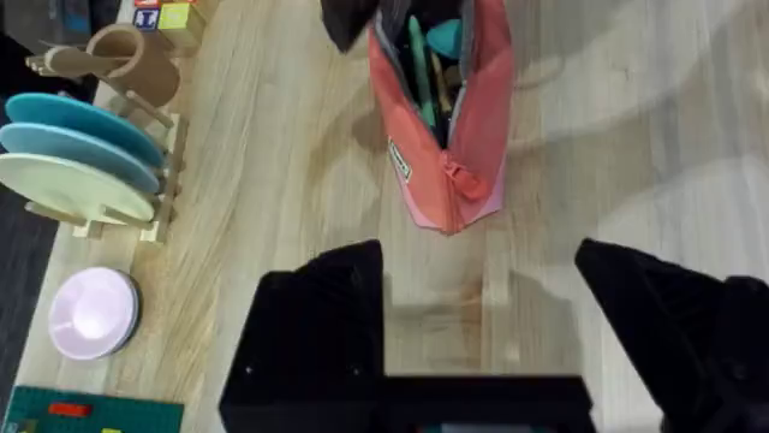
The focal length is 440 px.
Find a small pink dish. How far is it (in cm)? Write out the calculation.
Location: (83, 315)
Opposite edges: (93, 267), (93, 359)
Size in the image = 359 - 267 = 92 px
True size: about 7.9 cm
Depth = focal length * true size / size in the image = 440 * 7.9 / 92 = 37.8 cm
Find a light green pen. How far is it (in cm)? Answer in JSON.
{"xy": [418, 66], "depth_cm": 37.6}
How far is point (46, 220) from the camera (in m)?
1.417
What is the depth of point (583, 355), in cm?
34.0
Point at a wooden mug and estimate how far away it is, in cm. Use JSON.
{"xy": [127, 60], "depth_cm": 40.6}
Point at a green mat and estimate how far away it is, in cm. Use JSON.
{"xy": [132, 415], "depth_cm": 36.8}
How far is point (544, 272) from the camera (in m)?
0.359
